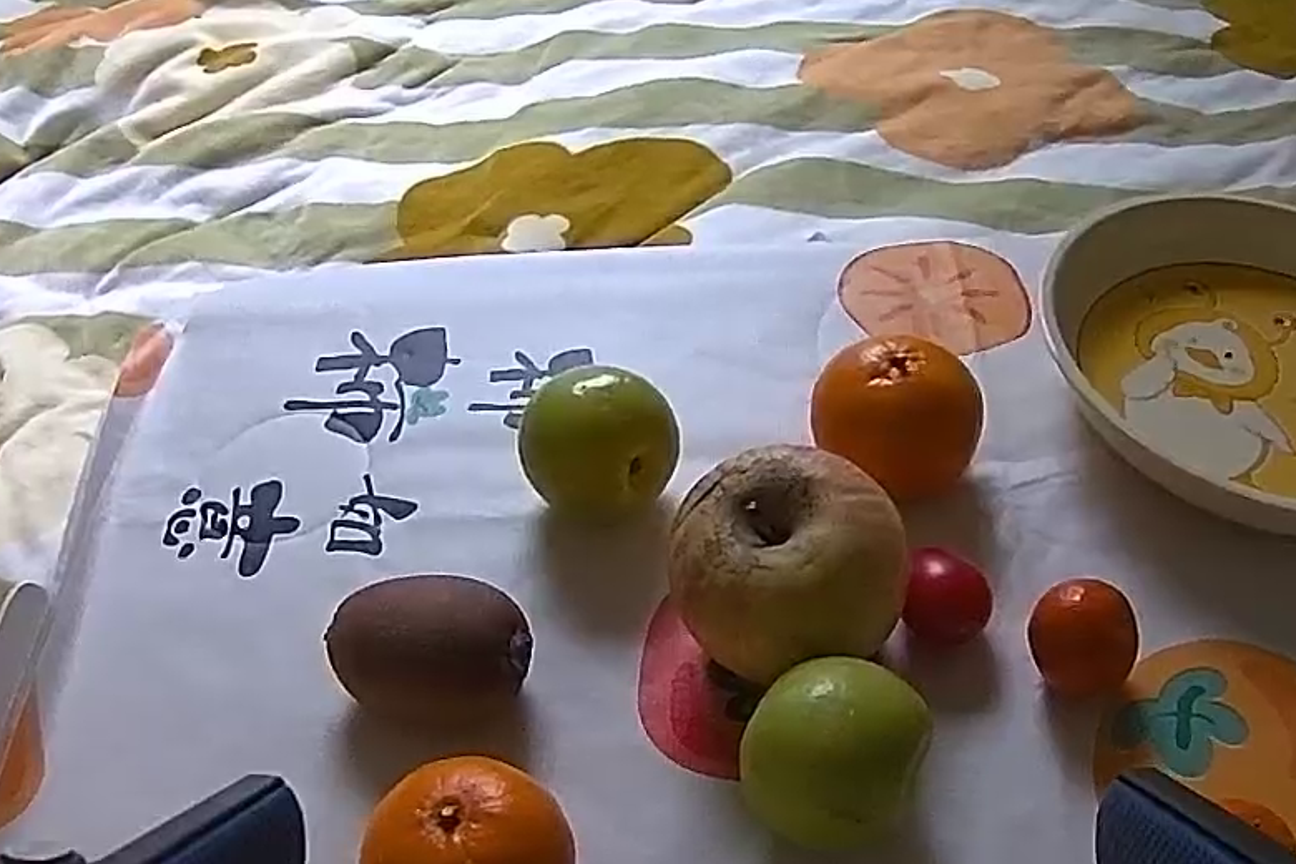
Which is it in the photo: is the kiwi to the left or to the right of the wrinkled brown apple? left
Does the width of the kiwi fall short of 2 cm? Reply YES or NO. NO
